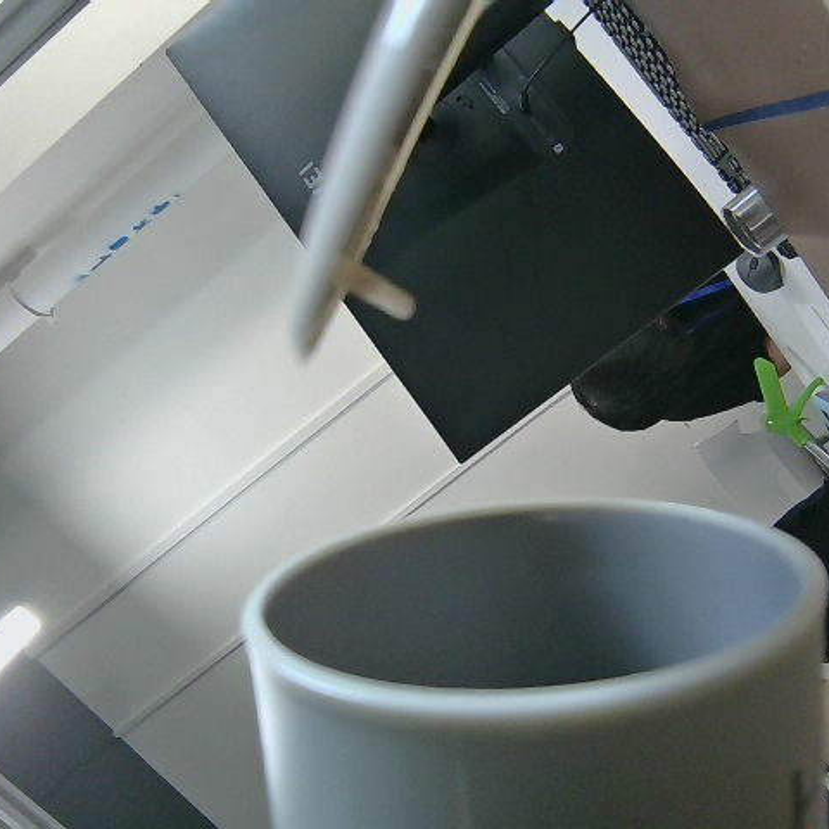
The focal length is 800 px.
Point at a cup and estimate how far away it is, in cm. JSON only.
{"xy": [562, 665], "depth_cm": 15.2}
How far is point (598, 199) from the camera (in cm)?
74.7
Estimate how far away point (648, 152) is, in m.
0.741
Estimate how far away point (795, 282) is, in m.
1.126
